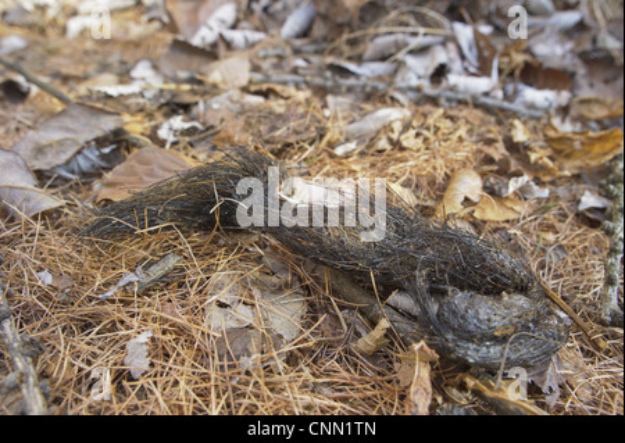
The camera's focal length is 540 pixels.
In camera coordinates, the decaying leaf fragment @ (65,135) has a depth of thirty-eight centimetres.
The length of the small twig @ (395,86) is about twenty-five centimetres.
The small twig @ (395,86) and the curled dead leaf @ (140,172) differ in depth, and the closer of them is the curled dead leaf.
The direct distance between the small twig @ (395,86) and the decaying leaf fragment @ (65,135) works out to twenty-six centimetres.
